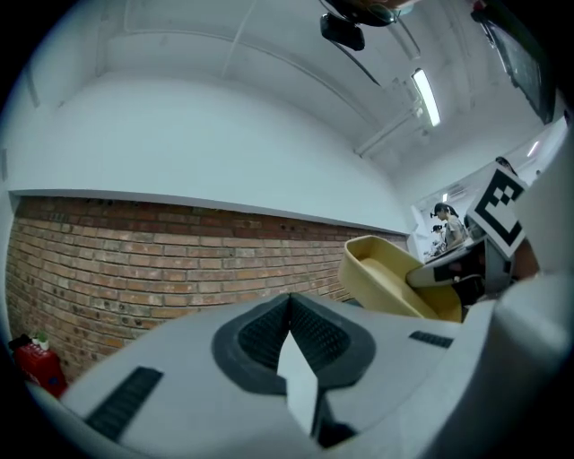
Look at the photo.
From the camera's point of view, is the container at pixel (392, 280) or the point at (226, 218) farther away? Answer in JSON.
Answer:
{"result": "point at (226, 218)"}
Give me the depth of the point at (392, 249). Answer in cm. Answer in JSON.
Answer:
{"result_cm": 18.5}
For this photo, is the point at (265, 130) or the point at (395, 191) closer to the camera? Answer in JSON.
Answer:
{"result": "point at (265, 130)"}
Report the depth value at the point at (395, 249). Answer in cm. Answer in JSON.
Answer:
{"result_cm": 18.2}
